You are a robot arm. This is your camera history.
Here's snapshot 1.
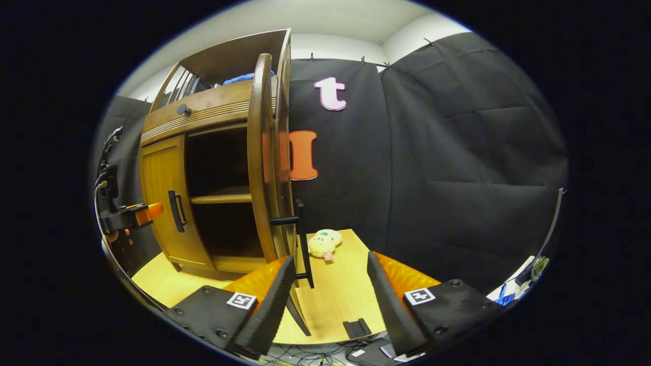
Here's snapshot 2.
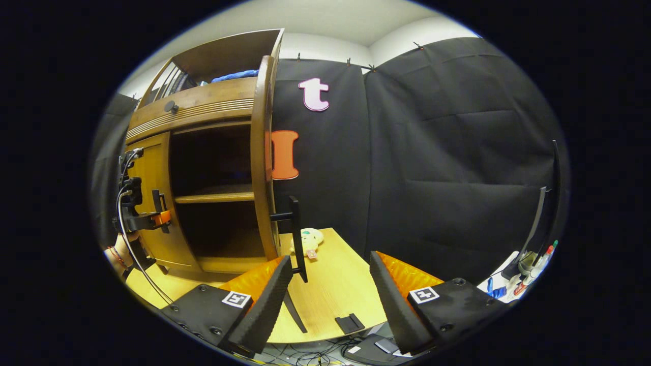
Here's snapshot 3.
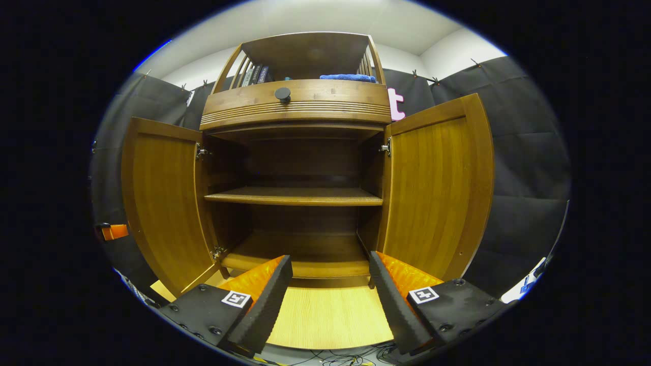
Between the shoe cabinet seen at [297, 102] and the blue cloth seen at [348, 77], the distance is 8 inches.
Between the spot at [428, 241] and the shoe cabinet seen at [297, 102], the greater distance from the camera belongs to the shoe cabinet seen at [297, 102].
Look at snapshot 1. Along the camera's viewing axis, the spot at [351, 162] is 40 inches out.
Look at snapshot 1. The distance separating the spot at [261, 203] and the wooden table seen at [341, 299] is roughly 20 inches.
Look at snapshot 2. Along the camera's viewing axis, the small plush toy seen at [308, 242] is 30 inches out.
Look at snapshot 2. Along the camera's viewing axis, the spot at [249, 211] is 29 inches out.
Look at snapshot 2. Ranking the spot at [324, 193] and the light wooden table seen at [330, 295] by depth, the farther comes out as the spot at [324, 193].
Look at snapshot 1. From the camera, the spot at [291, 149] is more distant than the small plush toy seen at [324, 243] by 8 inches.
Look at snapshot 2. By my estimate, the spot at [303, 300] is 16 inches from the camera.
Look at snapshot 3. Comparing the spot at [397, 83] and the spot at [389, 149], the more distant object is the spot at [397, 83].
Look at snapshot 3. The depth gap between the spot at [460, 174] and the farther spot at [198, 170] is 8 inches.
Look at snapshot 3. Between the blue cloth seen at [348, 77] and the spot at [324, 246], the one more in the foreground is the blue cloth seen at [348, 77].
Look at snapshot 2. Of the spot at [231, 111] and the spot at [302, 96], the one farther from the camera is the spot at [302, 96].
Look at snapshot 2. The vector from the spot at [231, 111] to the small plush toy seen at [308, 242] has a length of 28 inches.
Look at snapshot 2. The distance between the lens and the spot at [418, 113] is 28 inches.
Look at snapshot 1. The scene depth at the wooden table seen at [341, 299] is 16 inches.
